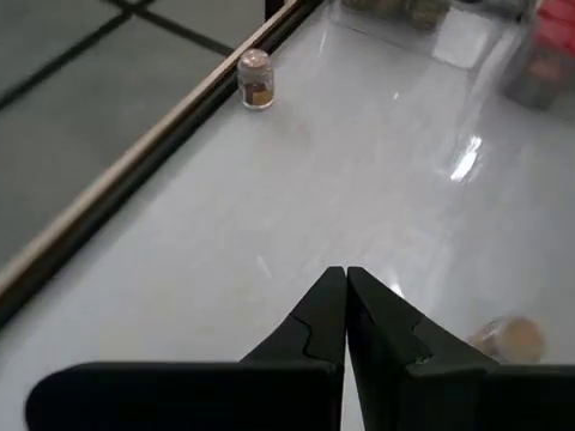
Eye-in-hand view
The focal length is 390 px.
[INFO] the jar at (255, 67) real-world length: 6.6 centimetres
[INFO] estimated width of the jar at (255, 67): 3.9 centimetres
